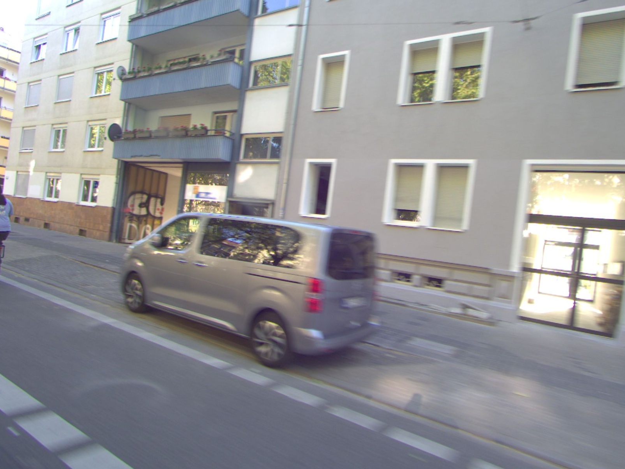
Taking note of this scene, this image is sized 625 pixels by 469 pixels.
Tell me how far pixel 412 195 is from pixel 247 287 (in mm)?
7127

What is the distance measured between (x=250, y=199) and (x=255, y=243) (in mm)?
9248

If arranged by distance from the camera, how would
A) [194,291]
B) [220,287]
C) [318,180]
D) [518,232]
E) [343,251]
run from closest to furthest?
[343,251] → [220,287] → [194,291] → [518,232] → [318,180]

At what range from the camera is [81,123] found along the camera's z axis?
2161 centimetres

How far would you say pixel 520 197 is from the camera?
9.11 meters

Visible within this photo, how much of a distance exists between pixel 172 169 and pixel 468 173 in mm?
13757

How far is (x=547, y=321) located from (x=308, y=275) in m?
7.47

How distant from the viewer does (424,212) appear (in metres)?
10.4

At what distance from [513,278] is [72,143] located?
22.9 metres

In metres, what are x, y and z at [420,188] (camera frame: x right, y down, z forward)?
(3.09, -1.25, 10.91)

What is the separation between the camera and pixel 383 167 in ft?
36.6

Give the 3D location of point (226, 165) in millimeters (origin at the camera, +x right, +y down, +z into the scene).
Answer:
(-3293, -2558, 15172)

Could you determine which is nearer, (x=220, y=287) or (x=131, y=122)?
(x=220, y=287)

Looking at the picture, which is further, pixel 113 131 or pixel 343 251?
pixel 113 131

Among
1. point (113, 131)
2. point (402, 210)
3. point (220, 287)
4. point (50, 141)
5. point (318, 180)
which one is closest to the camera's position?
point (220, 287)

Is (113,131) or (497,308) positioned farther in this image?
(113,131)

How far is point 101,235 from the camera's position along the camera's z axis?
19669 mm

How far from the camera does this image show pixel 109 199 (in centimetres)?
1957

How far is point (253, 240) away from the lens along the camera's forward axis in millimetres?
5383

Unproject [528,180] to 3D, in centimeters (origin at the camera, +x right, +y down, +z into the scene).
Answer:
(525, -126, 912)

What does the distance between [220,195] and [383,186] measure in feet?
22.8

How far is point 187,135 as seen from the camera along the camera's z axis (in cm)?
1561

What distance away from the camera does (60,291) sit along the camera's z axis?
27.0ft
